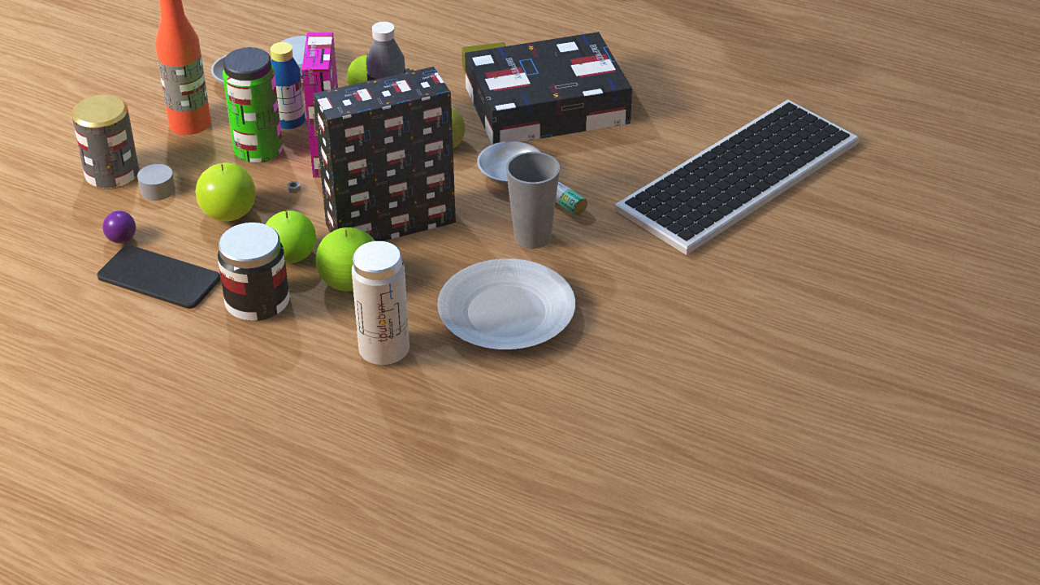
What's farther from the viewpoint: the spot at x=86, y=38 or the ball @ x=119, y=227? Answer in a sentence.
Between the spot at x=86, y=38 and the ball @ x=119, y=227, the greater distance from the camera belongs to the spot at x=86, y=38.
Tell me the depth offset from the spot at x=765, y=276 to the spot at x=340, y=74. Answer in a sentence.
With the spot at x=765, y=276 set to zero depth, the spot at x=340, y=74 sits at 0.36 m.
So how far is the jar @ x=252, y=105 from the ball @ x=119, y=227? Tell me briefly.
The jar @ x=252, y=105 and the ball @ x=119, y=227 are 0.25 m apart.
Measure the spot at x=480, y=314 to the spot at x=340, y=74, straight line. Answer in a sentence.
Taking depth into account, the spot at x=480, y=314 and the spot at x=340, y=74 are 0.59 m apart.
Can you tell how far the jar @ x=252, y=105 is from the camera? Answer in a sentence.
The estimated depth of the jar @ x=252, y=105 from the camera is 2.29 m.
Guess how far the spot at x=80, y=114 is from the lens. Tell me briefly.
The depth of the spot at x=80, y=114 is 2.26 m.
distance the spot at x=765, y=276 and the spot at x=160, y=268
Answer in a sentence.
distance from the spot at x=765, y=276 to the spot at x=160, y=268 is roughly 0.78 m
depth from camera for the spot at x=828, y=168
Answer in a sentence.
The camera is separated from the spot at x=828, y=168 by 2.34 m.
